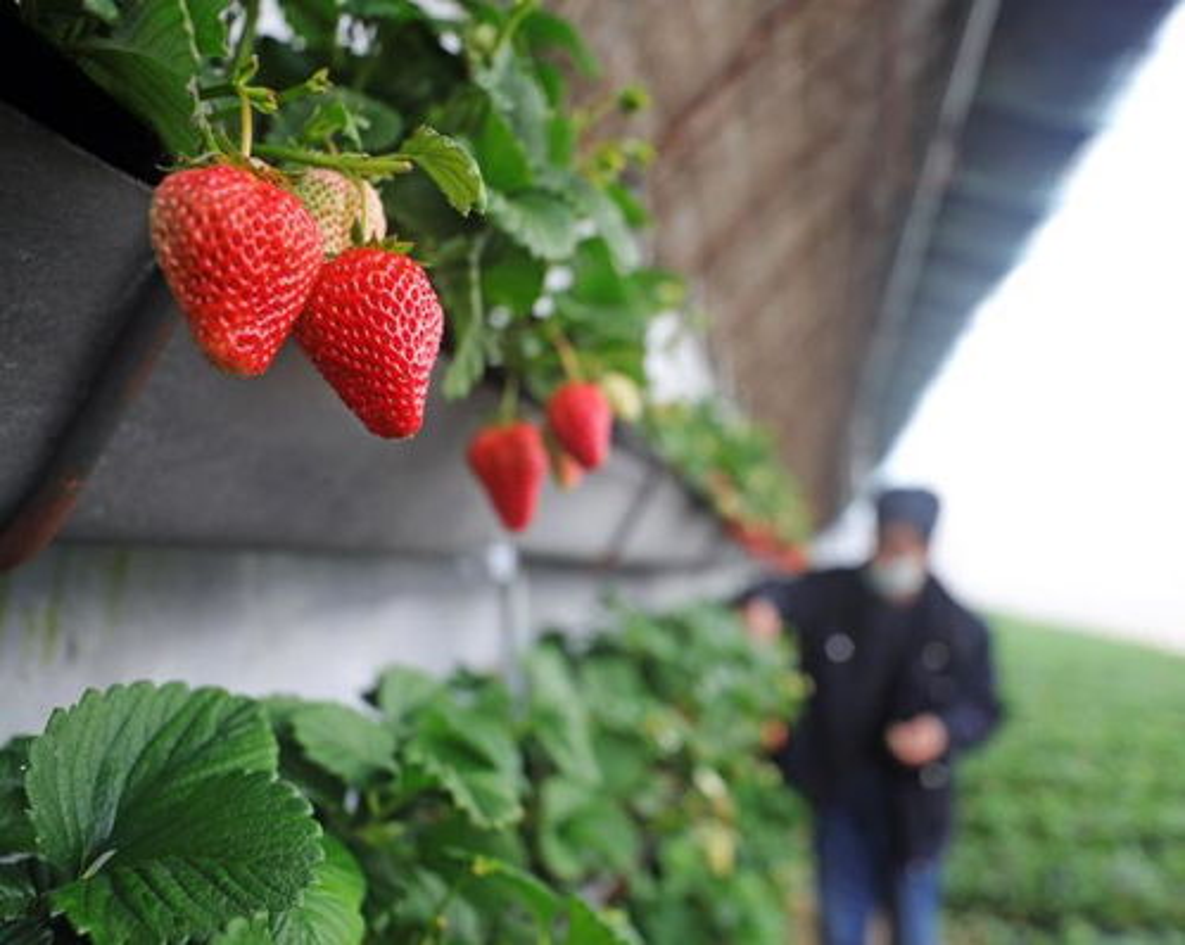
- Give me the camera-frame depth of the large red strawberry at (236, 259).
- 38.9 centimeters
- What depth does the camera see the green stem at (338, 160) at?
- 40.3 centimeters
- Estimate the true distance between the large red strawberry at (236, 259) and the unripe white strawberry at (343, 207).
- 4.0 centimeters
